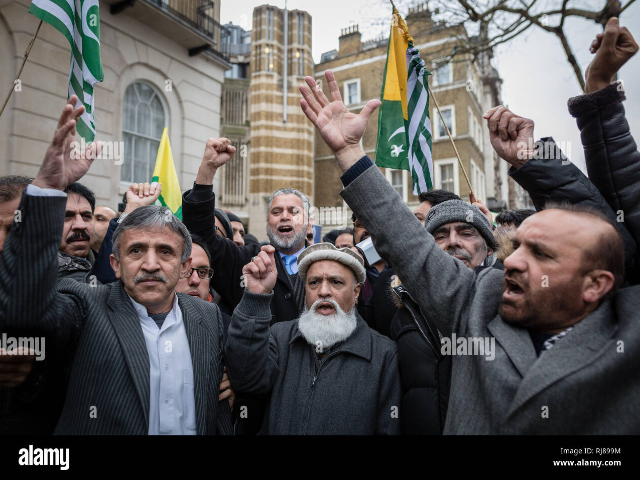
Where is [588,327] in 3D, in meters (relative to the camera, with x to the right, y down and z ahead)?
(0.94, 0.31, 1.55)

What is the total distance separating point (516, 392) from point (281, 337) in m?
1.40

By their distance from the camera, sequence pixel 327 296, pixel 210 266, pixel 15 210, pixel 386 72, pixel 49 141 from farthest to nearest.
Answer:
pixel 49 141 → pixel 386 72 → pixel 210 266 → pixel 327 296 → pixel 15 210

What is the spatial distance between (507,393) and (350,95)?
2710 centimetres

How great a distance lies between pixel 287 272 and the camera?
3.66 m

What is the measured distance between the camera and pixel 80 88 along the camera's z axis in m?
3.69

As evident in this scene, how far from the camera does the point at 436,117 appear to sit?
75.8 ft

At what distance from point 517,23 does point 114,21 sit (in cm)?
865

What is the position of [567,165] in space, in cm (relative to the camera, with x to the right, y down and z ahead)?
(105, -32, 187)

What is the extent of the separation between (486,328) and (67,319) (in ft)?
5.51

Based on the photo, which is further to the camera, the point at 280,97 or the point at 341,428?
the point at 280,97

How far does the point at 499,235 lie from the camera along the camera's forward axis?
8.66 feet

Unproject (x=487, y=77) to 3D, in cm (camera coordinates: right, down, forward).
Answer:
(550, -536, 1459)

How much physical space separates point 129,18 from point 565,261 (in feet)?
36.4

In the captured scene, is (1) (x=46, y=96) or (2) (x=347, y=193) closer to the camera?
(2) (x=347, y=193)

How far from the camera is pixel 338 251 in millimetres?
2764

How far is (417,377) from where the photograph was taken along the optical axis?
2.17 meters

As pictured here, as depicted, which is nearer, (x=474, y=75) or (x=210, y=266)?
(x=210, y=266)

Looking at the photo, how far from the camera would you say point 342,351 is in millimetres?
2422

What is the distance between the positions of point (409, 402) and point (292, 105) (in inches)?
993

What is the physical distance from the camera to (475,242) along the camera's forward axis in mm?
2870

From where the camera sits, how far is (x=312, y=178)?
88.2ft

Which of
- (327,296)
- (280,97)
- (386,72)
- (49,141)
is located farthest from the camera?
(280,97)
